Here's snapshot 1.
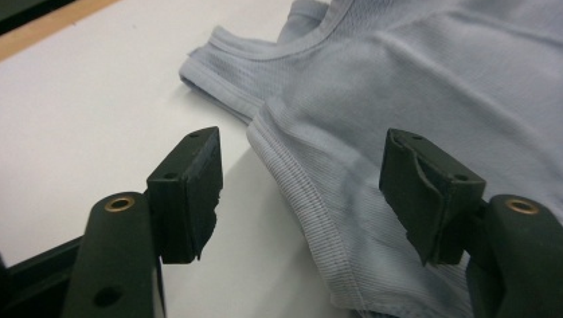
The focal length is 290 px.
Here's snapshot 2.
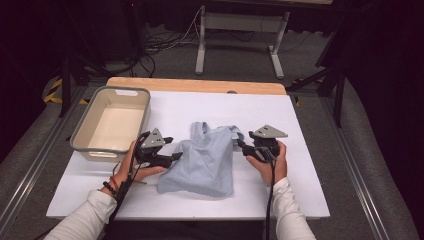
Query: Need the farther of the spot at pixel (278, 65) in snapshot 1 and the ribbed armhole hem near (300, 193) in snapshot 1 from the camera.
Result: The spot at pixel (278, 65) in snapshot 1.
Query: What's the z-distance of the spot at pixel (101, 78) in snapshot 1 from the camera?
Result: 240 mm.
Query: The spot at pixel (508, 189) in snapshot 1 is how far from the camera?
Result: 120 mm.
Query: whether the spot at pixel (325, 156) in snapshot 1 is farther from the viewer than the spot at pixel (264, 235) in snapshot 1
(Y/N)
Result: N.
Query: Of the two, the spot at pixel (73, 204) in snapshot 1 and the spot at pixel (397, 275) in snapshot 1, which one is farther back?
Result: The spot at pixel (73, 204) in snapshot 1.
